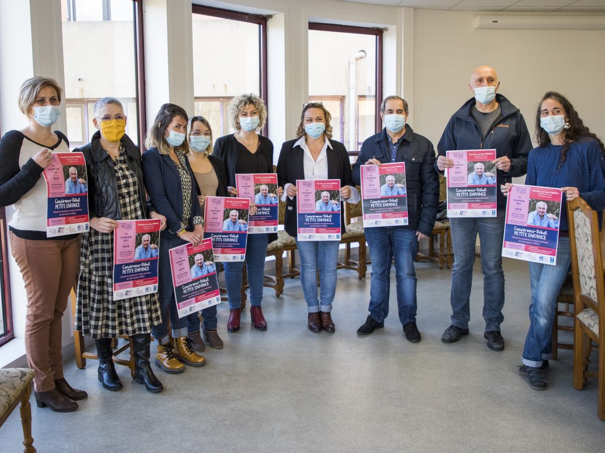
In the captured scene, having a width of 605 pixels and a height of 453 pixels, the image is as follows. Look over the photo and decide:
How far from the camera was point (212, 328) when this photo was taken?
12.9ft

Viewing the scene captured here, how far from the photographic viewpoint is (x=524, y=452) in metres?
2.57

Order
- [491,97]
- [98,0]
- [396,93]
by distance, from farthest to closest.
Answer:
[396,93] > [98,0] > [491,97]

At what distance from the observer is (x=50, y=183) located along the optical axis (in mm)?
2738

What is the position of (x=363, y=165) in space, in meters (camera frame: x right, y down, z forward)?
(0.38, -0.39, 3.76)

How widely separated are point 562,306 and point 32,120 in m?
4.21

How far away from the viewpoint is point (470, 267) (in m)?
3.81

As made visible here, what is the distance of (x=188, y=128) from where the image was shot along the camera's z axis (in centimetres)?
363

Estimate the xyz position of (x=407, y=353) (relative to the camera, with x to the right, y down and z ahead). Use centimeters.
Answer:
(67, 81, 376)

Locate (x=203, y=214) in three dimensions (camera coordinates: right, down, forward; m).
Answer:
(-0.59, -0.07, 3.58)

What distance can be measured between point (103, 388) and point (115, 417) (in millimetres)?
380

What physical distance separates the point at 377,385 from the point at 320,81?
3826 millimetres

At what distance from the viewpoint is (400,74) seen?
646cm

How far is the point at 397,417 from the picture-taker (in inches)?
115

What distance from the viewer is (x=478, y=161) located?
11.5 feet

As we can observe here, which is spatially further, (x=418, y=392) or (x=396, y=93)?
(x=396, y=93)

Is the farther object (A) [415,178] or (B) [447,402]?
(A) [415,178]

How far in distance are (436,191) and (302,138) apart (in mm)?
937

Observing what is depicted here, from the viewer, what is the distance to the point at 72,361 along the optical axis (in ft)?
12.1

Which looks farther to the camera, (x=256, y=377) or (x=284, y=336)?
(x=284, y=336)

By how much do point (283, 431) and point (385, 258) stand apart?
1529 mm

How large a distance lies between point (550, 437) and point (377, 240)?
1.62 meters

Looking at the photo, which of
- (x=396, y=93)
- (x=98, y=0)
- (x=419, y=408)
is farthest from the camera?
(x=396, y=93)
